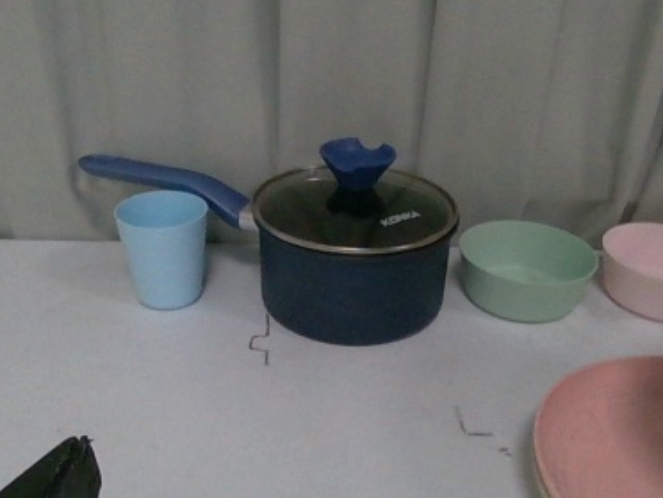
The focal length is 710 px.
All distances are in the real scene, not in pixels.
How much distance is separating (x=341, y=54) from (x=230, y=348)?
257 millimetres

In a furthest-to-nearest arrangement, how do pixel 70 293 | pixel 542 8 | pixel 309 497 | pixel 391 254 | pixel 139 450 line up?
1. pixel 70 293
2. pixel 542 8
3. pixel 391 254
4. pixel 139 450
5. pixel 309 497

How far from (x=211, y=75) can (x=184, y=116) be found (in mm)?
44

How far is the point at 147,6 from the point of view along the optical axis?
570mm

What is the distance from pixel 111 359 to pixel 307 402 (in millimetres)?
161

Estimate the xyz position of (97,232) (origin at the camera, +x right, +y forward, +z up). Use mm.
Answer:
(-233, 700, 16)

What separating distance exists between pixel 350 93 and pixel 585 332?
0.283m

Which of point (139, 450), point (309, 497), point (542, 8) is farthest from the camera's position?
point (542, 8)

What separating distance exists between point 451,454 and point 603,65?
369mm

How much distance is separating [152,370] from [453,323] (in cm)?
25.2

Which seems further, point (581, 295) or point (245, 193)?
point (245, 193)

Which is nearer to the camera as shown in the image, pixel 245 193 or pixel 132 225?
pixel 132 225

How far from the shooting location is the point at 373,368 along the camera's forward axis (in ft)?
1.790

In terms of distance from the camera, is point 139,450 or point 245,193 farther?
point 245,193

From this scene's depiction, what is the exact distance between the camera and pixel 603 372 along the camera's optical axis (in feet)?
1.601

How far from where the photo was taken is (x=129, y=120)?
62.0cm

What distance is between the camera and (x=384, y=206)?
22.53 inches

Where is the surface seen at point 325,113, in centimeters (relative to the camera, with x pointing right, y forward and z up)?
(-0.6, 62.4, 11.6)

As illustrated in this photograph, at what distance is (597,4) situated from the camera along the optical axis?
59.8 centimetres

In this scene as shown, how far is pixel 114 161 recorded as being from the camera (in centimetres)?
63.7

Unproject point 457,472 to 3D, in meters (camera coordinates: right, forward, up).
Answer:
(0.080, 0.446, -0.141)

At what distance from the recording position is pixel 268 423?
1.584 ft

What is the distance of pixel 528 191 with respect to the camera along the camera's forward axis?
2.236ft
